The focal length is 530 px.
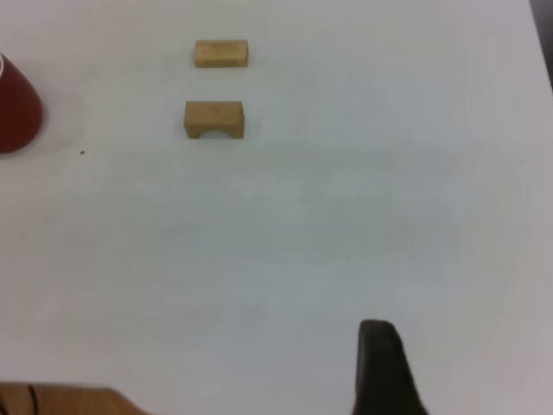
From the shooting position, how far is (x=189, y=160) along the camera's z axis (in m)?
0.564

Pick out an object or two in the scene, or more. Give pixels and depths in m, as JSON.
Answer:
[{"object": "flat block", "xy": [220, 53], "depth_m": 0.617}, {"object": "red cup", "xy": [14, 107], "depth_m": 0.541}, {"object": "arched block", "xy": [215, 118], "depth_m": 0.554}]

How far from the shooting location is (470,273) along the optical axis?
1.632ft

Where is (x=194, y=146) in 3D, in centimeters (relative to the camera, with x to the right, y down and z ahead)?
(-8.9, -6.6, 57.2)

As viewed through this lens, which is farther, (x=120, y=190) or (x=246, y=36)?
(x=246, y=36)

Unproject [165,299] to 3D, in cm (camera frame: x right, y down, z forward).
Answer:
(-10.3, 8.6, 49.3)

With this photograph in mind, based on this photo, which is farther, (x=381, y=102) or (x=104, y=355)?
(x=381, y=102)

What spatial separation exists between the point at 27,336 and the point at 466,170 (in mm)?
453

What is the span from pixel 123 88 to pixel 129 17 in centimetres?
11.0

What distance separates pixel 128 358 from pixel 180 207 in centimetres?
15.4

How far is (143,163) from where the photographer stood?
0.563m

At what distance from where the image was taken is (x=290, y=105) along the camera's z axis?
0.593m

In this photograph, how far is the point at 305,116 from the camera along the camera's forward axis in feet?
1.922

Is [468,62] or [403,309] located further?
[468,62]

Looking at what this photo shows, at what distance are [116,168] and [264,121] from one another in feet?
0.547

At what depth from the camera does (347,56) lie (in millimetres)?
623

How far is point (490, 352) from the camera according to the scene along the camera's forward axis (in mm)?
464

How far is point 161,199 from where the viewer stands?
54.3 cm
